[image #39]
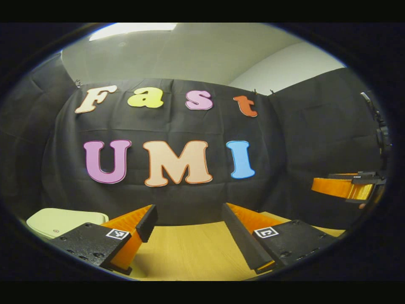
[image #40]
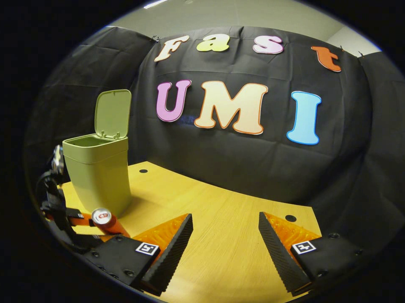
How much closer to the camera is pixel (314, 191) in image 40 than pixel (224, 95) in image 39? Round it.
34cm
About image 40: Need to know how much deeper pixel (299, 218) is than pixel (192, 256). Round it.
about 15cm
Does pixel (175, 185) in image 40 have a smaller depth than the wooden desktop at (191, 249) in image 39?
no
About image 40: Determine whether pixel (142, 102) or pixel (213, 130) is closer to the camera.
pixel (213, 130)
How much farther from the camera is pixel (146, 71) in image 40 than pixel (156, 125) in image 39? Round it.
16cm
